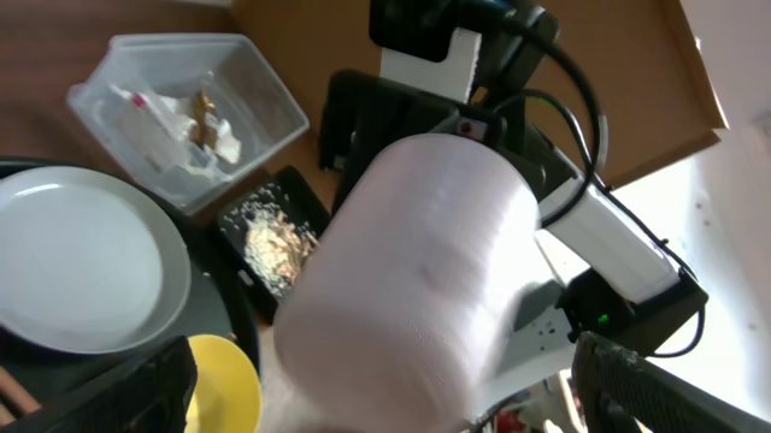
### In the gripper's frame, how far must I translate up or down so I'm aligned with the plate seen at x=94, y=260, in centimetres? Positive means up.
-12.9

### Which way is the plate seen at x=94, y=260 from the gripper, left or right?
left

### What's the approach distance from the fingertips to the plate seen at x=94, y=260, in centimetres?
24.5

